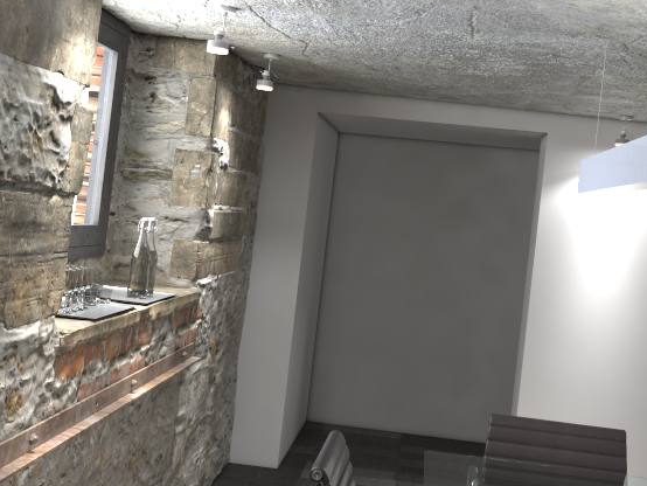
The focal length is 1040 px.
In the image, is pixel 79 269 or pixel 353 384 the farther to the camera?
pixel 353 384

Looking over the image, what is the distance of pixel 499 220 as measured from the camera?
23.2 feet

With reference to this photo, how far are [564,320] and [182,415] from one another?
230cm

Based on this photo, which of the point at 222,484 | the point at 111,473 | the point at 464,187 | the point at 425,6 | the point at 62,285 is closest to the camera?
the point at 62,285

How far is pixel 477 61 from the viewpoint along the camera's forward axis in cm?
419

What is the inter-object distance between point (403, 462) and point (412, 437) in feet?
2.41

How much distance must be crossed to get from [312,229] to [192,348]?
6.33ft

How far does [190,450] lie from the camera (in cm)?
482

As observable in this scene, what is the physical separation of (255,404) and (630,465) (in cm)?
210

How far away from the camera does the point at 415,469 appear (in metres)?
6.20

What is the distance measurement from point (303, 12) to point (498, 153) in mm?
3724

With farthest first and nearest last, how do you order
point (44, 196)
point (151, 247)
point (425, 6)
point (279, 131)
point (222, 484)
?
point (279, 131) > point (222, 484) > point (151, 247) > point (425, 6) > point (44, 196)

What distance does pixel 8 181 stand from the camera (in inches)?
94.4

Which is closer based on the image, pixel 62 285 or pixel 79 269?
pixel 62 285

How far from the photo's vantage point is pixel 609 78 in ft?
13.9

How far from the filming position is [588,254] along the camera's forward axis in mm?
5677

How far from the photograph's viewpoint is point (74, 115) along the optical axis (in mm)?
2747

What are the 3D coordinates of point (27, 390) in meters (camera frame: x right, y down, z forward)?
(-0.75, 0.37, 2.68)

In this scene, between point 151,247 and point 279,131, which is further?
point 279,131

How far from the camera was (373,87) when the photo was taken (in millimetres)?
5474

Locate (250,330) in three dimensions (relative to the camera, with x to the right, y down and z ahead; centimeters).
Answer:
(-41, 49, 588)

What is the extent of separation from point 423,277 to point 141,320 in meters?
3.71

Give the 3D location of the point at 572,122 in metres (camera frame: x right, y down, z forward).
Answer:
(1.38, -0.67, 5.67)
